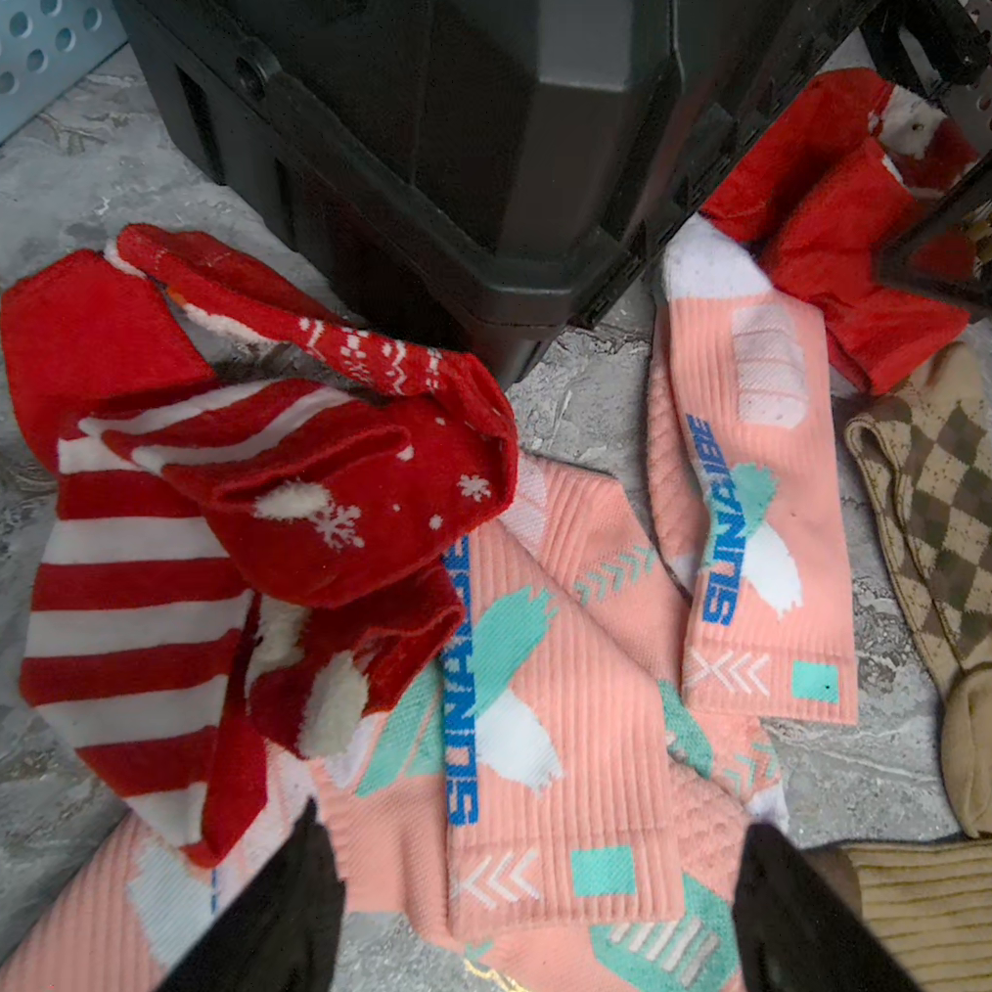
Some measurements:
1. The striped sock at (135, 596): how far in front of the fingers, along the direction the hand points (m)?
0.124 m or so.
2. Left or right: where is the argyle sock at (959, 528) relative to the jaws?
Should be right.
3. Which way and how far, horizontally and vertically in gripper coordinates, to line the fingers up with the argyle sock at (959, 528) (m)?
Aligning the claw with the argyle sock at (959, 528) in the tool frame takes 0.207 m to the right and 0.073 m down.
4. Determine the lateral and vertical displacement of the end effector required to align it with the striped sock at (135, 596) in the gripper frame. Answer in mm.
In the gripper's own frame, pointing the fingers straight at the striped sock at (135, 596) calls for a shift of 139 mm to the left and 44 mm down.
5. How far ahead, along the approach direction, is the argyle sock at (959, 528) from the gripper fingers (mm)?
Roughly 220 mm.
